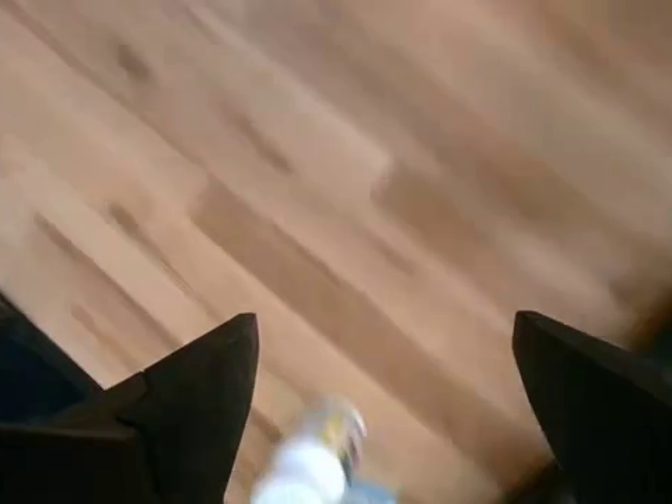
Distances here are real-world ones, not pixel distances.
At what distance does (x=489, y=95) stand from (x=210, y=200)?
19.7cm

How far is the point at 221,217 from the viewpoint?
0.33 metres

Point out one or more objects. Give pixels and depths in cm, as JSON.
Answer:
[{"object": "blurred white bottle", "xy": [312, 469], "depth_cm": 26.0}]

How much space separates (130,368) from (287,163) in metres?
0.22

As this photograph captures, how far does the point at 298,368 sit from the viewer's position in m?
0.34

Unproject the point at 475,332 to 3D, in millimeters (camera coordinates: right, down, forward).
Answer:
(92, 53, 296)

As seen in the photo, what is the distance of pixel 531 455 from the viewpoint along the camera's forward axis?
30.4 cm

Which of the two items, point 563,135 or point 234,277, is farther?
point 234,277

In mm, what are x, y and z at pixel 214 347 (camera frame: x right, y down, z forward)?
(-23, 18, 85)

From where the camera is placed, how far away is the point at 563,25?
0.24 meters

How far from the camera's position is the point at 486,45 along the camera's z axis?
0.26 metres

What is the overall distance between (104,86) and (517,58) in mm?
282

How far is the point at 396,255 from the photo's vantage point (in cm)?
29.9

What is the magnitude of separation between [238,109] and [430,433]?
261 mm

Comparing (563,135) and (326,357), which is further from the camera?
(326,357)

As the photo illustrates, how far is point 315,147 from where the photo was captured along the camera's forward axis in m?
0.30

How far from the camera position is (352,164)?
293mm

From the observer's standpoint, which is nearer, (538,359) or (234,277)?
(538,359)
